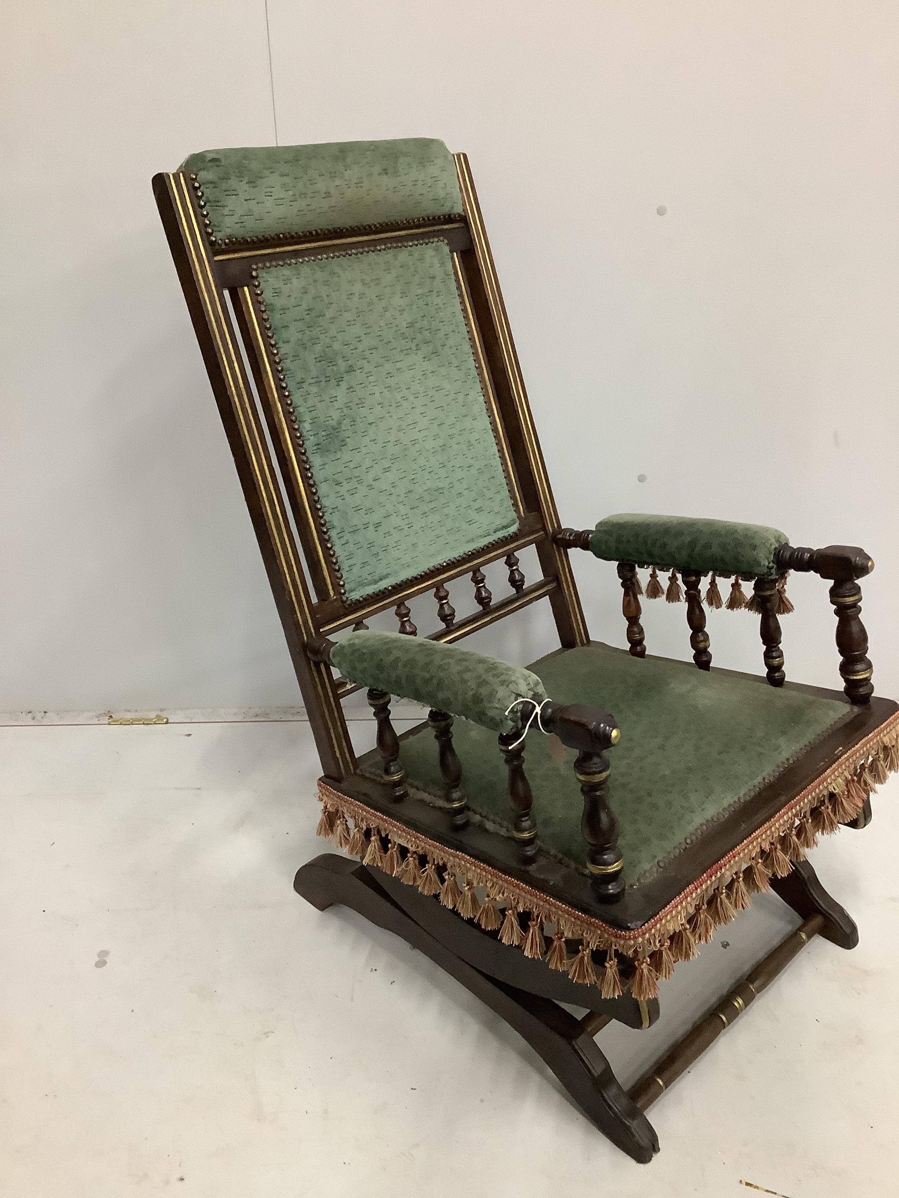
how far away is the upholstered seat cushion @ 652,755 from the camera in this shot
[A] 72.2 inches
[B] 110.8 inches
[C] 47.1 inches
C
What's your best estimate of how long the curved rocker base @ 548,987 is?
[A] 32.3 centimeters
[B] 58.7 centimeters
B
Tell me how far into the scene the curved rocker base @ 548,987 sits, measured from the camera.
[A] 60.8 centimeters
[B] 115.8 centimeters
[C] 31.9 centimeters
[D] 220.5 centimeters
B
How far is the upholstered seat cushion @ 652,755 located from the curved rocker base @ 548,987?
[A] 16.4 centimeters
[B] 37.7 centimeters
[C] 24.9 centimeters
C
